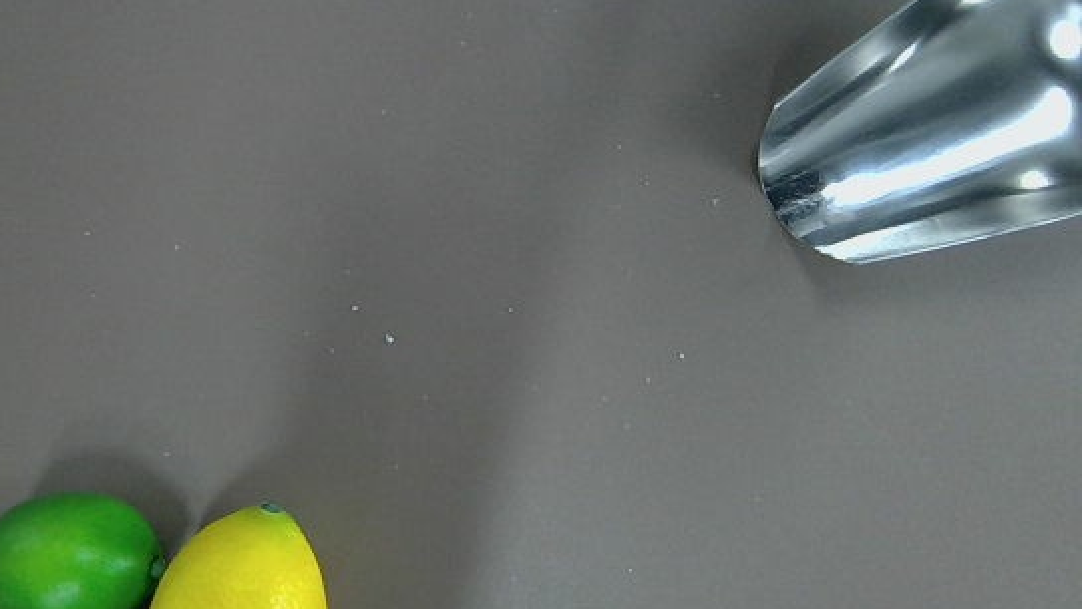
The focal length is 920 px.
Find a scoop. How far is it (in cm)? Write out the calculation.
Location: (933, 136)
Opposite edges: (908, 5), (961, 242)
Size in pixels = sqrt((961 - 908)^2 + (242 - 5)^2) = 243 px
Physical size ≈ 9.0 cm
Distance = focal length * physical size / size in pixels = 920 * 9.0 / 243 = 34.1 cm
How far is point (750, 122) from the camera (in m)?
0.37
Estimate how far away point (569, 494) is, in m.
0.37
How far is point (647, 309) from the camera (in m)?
0.37
